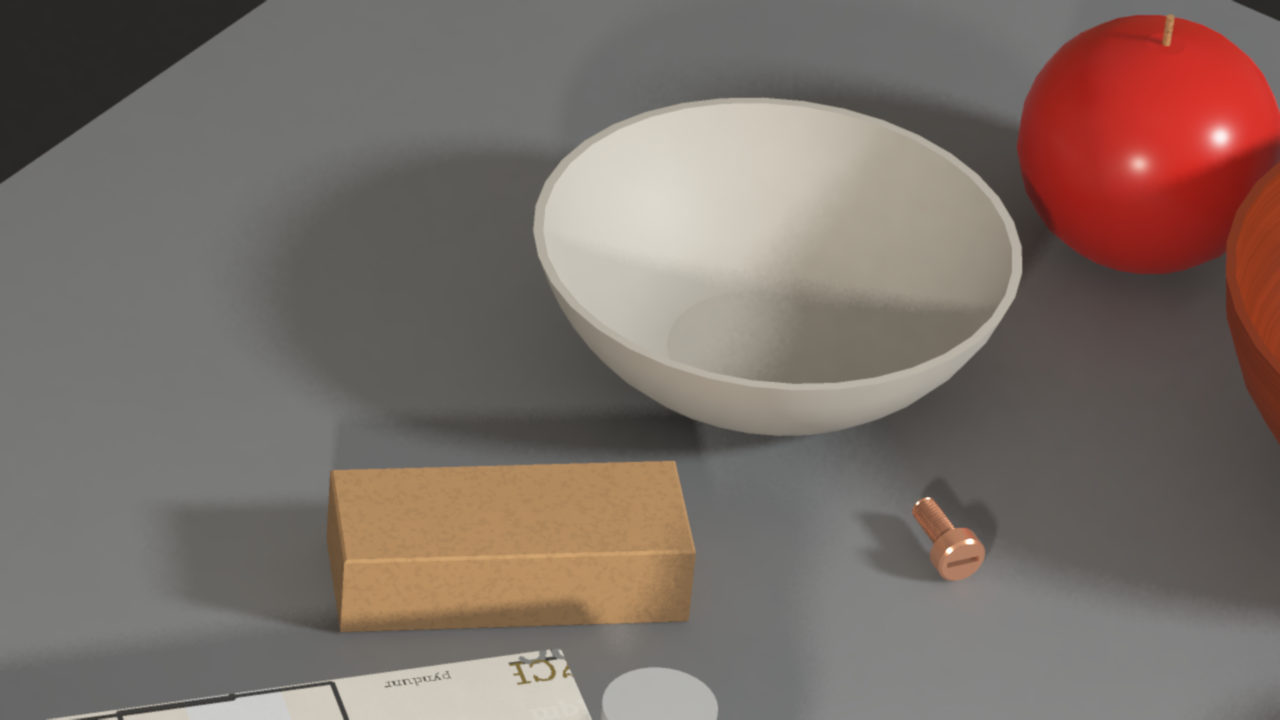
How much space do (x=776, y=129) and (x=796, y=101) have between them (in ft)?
0.035

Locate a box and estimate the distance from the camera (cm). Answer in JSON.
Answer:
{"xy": [509, 546], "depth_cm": 165.6}

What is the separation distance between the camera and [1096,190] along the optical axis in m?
1.787

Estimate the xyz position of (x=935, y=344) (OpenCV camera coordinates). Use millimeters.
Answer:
(90, -5, 1769)

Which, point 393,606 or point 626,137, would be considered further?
point 626,137

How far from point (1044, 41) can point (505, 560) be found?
365 mm

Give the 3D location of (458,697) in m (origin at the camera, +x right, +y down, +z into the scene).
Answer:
(-0.050, 0.092, 1.585)

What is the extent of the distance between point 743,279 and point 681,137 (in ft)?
0.158

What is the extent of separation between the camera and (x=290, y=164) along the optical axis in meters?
1.842

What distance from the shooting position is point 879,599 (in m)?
1.693

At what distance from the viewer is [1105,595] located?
5.584ft

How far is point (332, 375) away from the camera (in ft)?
5.766

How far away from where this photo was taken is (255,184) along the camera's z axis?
6.011 feet

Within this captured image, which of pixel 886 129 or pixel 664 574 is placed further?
pixel 886 129

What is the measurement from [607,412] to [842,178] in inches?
4.62

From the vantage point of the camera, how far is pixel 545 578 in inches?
65.34

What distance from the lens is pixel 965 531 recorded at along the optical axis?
5.568 ft
